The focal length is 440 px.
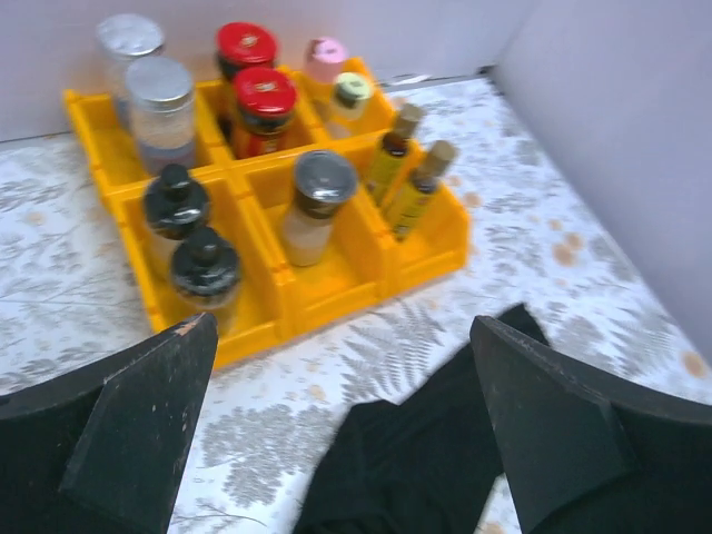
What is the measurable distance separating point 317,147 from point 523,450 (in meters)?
0.441

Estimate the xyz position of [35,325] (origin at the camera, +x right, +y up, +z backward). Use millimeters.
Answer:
(-292, -51, -404)

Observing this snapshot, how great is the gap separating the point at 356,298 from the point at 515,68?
1.991ft

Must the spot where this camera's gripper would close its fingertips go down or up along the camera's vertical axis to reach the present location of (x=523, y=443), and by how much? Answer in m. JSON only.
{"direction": "down", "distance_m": 0.024}

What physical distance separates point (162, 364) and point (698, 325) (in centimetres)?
82.0

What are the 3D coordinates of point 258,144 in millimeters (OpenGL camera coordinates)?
(-95, 136, -467)

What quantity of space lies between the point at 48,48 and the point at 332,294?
0.389 meters

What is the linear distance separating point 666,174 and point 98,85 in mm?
784

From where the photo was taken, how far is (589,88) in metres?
0.705

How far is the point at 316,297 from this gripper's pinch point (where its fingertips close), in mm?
348

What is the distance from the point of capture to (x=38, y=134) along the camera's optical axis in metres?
0.508

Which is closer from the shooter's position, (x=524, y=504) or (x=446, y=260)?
(x=524, y=504)

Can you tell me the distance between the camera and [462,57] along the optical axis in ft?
2.553

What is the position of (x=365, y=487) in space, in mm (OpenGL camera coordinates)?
(16, -189, -378)

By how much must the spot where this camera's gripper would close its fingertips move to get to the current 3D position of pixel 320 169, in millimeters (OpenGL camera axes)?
(-23, 113, -262)

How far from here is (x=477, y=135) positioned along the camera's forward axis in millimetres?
721

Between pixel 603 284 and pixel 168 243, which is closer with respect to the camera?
pixel 168 243

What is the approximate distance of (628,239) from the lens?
722 millimetres

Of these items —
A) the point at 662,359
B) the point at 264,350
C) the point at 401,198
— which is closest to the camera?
the point at 264,350

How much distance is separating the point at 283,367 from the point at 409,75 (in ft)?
1.851

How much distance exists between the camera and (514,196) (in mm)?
677

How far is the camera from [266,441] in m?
0.415

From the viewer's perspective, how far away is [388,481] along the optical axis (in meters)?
0.397

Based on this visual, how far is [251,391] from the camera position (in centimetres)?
43.2

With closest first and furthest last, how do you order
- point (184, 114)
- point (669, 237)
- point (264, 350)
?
point (184, 114)
point (264, 350)
point (669, 237)

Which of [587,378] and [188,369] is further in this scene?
[188,369]

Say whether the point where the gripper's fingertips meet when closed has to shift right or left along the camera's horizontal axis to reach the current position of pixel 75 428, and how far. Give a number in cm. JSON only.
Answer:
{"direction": "left", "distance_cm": 4.6}
